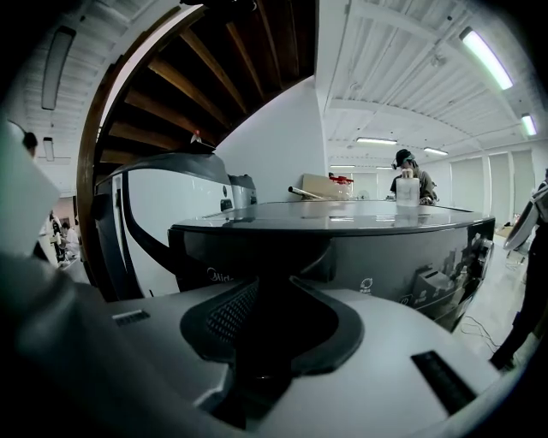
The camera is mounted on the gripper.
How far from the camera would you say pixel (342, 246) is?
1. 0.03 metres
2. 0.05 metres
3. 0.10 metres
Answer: 3
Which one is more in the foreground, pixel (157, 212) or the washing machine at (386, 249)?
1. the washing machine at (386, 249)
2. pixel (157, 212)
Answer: 1
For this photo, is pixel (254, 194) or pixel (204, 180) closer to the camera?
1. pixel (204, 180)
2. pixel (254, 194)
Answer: 1
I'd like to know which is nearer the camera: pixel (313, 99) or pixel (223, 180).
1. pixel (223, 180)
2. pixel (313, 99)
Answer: 1
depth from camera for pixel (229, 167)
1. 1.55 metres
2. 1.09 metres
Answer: 1
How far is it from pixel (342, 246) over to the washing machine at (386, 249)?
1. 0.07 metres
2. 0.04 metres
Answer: 2
